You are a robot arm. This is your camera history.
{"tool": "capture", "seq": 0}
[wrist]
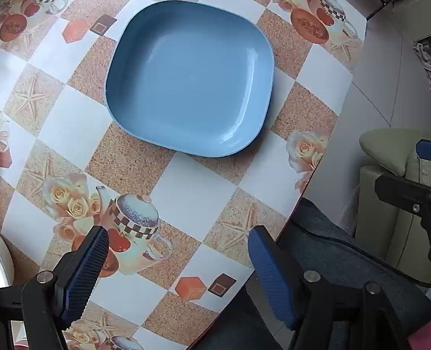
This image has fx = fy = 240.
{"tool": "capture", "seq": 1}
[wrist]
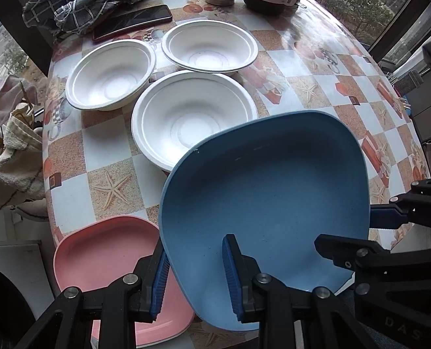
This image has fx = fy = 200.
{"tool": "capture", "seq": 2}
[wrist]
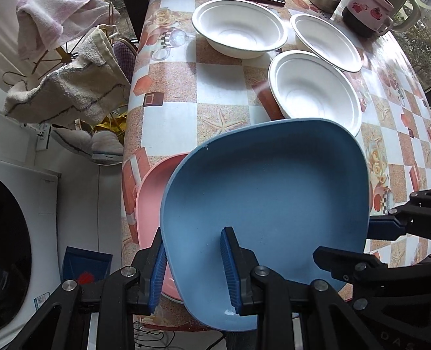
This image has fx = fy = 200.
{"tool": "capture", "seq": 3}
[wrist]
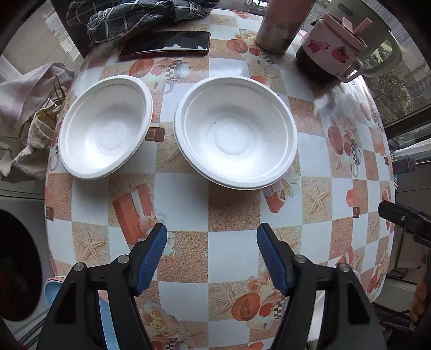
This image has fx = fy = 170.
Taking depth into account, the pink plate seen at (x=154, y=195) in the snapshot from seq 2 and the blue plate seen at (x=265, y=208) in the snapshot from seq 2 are 96 mm apart.
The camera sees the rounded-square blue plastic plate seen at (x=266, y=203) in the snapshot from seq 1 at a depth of 129 mm.
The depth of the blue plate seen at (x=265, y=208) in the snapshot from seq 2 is 133 mm.
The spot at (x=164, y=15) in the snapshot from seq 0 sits 178 mm from the camera.
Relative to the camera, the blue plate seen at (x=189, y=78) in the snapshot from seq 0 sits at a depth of 197 mm.
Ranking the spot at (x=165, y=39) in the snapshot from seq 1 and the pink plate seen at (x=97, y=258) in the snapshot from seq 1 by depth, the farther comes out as the spot at (x=165, y=39) in the snapshot from seq 1.
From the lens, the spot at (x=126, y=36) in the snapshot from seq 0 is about 169 mm away.
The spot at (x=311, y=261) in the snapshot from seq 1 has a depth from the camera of 131 mm.
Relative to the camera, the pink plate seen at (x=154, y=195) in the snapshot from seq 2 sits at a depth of 171 mm.
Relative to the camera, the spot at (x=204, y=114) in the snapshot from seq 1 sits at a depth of 243 mm.
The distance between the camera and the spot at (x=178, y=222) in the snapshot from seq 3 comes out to 175 mm.
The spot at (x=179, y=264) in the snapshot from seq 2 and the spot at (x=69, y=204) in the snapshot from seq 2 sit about 826 mm from each other.
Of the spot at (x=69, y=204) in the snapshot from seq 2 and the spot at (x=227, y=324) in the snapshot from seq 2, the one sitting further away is the spot at (x=69, y=204) in the snapshot from seq 2.
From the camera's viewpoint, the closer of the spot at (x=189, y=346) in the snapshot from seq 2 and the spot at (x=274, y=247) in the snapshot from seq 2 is the spot at (x=274, y=247) in the snapshot from seq 2.
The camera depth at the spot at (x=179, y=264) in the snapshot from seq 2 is 106 mm.
